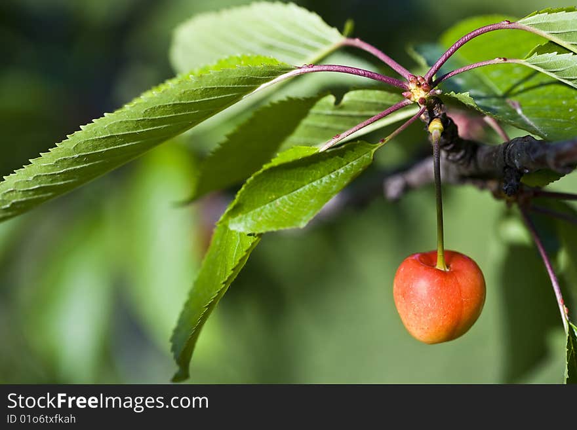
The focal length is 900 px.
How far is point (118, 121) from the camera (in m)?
0.192
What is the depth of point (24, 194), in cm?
19.6
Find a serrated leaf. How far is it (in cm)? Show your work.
Location: (216, 278)
Edge pixels: (172, 380), (292, 148)
Apparent size = sqrt((292 - 172)^2 + (380 - 148)^2) = 261 px
Real size: about 6.0 cm
Depth = focal length * real size / apparent size = 900 * 6.0 / 261 = 20.7 cm
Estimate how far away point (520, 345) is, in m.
0.301
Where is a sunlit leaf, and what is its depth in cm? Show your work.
Location: (250, 145)
Edge pixels: (189, 199), (317, 97)
Apparent size = sqrt((317 - 189)^2 + (199 - 97)^2) = 164 px
Real size: about 4.3 cm
Depth = focal length * real size / apparent size = 900 * 4.3 / 164 = 23.6 cm
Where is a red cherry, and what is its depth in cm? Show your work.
Location: (438, 296)
Edge pixels: (398, 311), (483, 277)
Apparent size = sqrt((483 - 398)^2 + (311 - 277)^2) = 92 px
Real size: about 2.0 cm
Depth = focal length * real size / apparent size = 900 * 2.0 / 92 = 19.6 cm
